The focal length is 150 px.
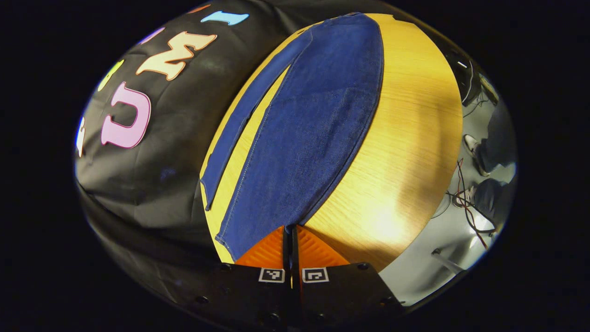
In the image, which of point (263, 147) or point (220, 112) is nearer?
point (263, 147)

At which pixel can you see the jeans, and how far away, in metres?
(313, 123), 0.162 metres

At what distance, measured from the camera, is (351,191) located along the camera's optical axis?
113 millimetres

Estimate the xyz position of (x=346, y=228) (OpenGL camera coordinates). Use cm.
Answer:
(4.2, -5.7, -10.5)

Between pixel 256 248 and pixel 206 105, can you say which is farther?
pixel 206 105

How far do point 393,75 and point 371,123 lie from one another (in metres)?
0.079

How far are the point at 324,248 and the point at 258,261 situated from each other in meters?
0.048

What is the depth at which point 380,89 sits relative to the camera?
11.4 centimetres

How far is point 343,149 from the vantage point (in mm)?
126

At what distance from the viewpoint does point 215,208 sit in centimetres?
32.6

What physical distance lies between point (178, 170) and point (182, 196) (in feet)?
0.525

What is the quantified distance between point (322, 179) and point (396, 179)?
0.065m

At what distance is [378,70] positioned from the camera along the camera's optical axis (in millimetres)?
115

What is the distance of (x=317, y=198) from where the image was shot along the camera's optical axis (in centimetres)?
13.2

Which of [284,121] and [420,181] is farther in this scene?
[284,121]

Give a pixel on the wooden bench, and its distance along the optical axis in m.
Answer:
[406, 151], 0.088 m

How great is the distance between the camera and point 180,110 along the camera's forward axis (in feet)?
1.534

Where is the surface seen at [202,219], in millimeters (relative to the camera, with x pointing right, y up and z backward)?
(-544, -354, -696)

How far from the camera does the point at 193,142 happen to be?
58.3cm
